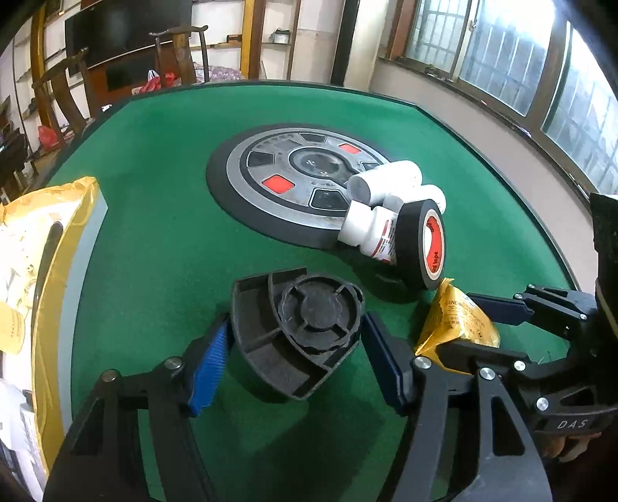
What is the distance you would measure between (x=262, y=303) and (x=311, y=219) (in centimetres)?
9.0

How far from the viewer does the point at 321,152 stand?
0.808ft

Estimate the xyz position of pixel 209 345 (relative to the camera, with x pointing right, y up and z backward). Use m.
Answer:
(-0.034, -0.035, -0.084)

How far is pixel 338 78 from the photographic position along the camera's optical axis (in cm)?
137.8

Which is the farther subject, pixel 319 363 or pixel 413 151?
pixel 413 151

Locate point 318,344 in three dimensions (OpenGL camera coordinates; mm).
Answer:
(9, -39, -99)

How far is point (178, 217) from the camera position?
0.547 ft

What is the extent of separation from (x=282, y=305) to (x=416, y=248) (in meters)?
0.079

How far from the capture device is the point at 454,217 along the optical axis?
0.212m

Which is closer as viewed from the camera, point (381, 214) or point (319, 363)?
point (319, 363)

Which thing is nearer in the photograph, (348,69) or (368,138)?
(368,138)

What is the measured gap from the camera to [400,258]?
0.128 metres

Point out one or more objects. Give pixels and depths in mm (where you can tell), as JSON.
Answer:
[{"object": "yellow-taped flat parcel", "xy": [42, 247]}, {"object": "green felt table", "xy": [162, 162], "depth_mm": 213}]

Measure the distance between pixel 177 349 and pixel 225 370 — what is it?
2.9 centimetres

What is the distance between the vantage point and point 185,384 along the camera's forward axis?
6.4cm

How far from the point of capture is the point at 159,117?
0.300 metres

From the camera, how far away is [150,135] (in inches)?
10.09

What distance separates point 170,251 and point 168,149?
6.32 inches
